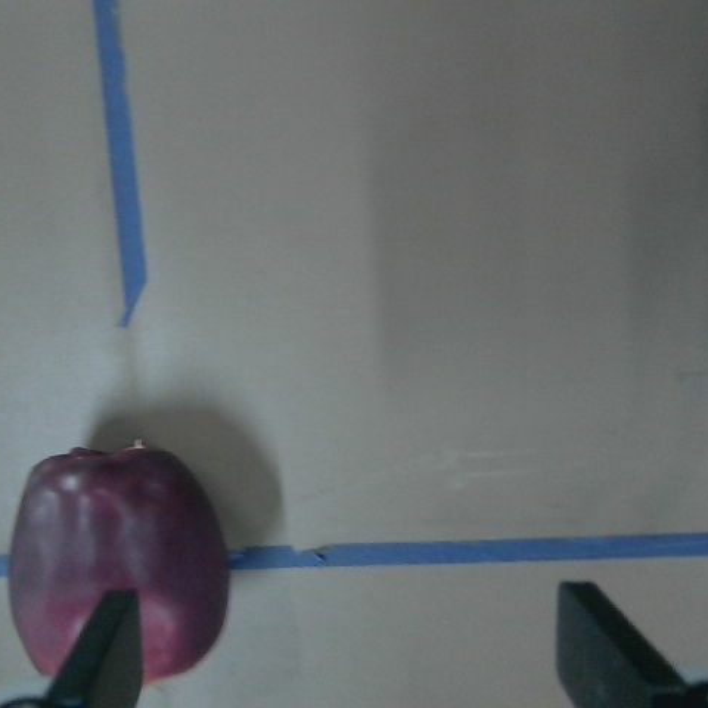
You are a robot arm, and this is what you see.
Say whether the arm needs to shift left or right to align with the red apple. left
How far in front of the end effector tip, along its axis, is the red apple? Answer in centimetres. 7.4 cm
